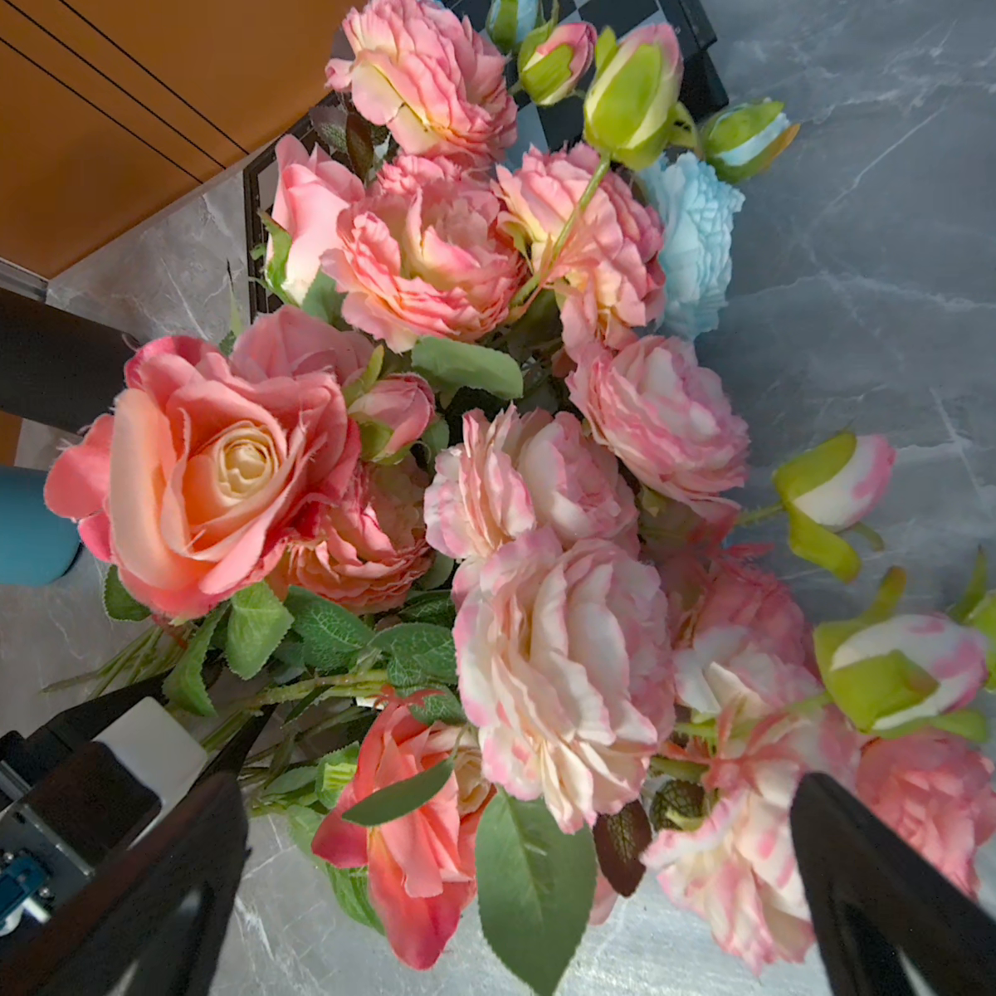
If I'm the end effector, what's the offset to the pink bloom seen at (653, 402) from my fingertips? Roughly is fine.
=> 41 mm to the right, 32 mm up and 103 mm forward.
Distance-wise, which is closer to the fingertips: the pale blue bloom seen at (697, 205) or the pink rose seen at (564, 682)?
=> The pink rose.
